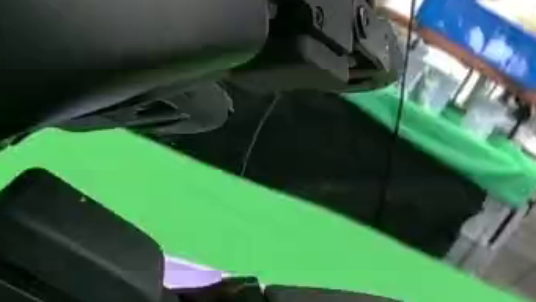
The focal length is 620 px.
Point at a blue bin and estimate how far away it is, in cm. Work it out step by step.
Location: (448, 11)
Opposite edges: (477, 55), (500, 16)
Span in the image = √((500 − 477)² + (55 − 16)²) = 45 px
Actual span ≈ 6.6 cm
Distance from the camera = focal length × actual span ÷ span in the image = 620 × 6.6 ÷ 45 = 90.9 cm
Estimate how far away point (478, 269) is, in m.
1.029
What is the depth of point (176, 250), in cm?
38.5
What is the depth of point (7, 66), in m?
0.059
